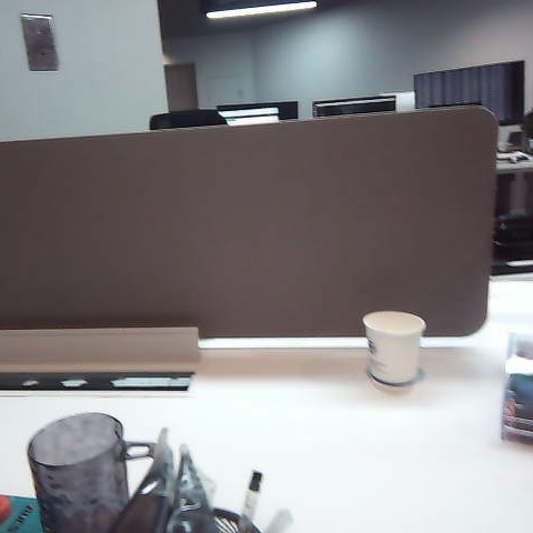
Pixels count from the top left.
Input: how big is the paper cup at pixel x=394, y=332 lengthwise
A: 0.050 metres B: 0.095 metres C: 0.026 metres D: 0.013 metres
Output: B
